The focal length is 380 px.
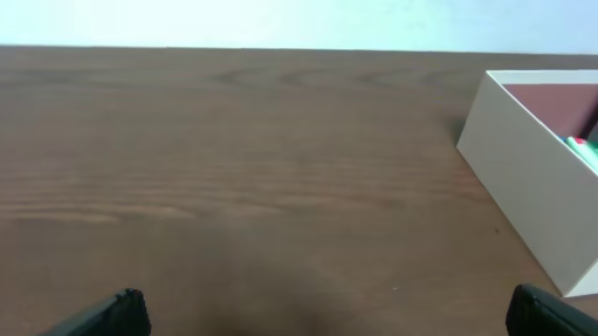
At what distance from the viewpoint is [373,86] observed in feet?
1.665

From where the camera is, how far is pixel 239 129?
1.363 feet

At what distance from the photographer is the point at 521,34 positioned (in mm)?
600

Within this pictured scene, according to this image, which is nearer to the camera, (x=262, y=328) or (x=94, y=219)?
(x=262, y=328)

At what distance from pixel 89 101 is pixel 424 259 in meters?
0.399

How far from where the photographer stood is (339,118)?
17.42 inches

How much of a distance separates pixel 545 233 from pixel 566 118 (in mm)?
177

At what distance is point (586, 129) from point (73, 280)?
508 millimetres

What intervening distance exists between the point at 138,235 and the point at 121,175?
0.079 metres

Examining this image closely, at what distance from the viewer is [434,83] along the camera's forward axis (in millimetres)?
524

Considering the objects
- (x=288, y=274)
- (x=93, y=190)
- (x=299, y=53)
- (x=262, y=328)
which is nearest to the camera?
(x=262, y=328)

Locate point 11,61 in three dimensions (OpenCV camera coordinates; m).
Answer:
(-0.371, -0.137, 0.508)

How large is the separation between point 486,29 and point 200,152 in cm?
49.3

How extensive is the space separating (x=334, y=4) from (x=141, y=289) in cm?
45.4

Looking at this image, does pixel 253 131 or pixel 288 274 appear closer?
pixel 288 274

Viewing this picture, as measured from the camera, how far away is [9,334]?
0.782 feet

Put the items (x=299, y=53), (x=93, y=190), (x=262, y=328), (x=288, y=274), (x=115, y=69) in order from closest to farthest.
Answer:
(x=262, y=328)
(x=288, y=274)
(x=93, y=190)
(x=115, y=69)
(x=299, y=53)

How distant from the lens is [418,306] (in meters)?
0.263

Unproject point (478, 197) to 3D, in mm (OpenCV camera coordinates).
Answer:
(170, 28, 351)

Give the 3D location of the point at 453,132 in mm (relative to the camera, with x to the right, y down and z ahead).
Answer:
(180, -41, 433)

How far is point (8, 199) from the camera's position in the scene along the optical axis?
323 mm

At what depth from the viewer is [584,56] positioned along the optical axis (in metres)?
0.630
